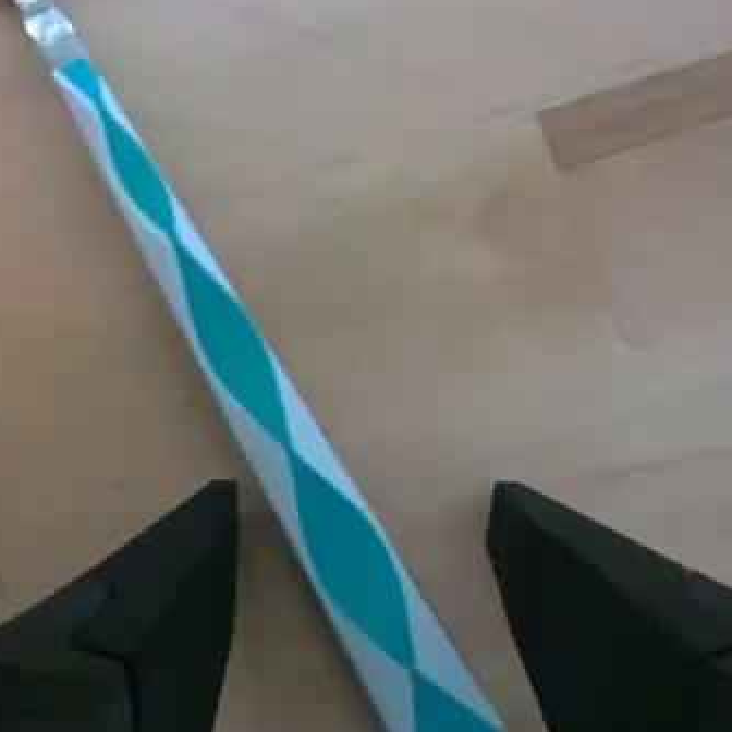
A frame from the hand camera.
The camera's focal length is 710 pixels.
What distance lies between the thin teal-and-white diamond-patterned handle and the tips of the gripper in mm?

32mm

